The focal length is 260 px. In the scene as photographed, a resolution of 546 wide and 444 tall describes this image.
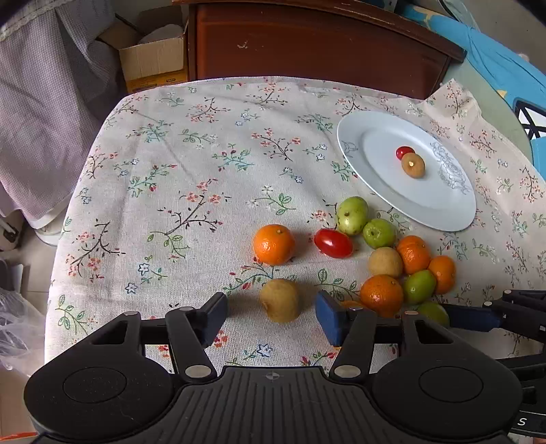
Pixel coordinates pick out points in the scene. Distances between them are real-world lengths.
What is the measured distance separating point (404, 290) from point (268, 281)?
106mm

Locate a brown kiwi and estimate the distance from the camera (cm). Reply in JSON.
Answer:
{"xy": [280, 300], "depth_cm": 15.1}

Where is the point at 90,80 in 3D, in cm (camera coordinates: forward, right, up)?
(30.2, -32.8, 27.8)

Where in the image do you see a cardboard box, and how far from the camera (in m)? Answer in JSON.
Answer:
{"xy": [154, 61], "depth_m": 0.348}

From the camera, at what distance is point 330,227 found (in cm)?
21.1

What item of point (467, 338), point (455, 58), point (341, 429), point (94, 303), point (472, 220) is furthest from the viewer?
point (455, 58)

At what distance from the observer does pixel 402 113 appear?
365 millimetres

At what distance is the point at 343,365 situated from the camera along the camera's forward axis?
0.203ft

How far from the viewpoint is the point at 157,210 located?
0.653ft

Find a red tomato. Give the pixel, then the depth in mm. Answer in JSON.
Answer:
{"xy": [333, 243], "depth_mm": 188}

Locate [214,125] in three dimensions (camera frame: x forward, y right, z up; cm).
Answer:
(27.2, -7.0, 12.8)

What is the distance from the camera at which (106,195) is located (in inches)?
7.73

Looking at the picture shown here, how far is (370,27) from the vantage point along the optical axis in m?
0.26

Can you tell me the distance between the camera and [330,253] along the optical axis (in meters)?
0.19

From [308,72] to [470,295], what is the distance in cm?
36.7

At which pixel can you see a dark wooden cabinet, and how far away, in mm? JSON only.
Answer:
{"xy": [317, 44], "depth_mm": 288}

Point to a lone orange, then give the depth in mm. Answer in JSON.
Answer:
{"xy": [274, 244], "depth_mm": 172}

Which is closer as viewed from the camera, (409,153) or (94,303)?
(94,303)

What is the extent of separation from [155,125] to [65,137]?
0.26m

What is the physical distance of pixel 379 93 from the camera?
371 millimetres

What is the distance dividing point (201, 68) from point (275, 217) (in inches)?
10.18

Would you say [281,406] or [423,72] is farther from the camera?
[423,72]
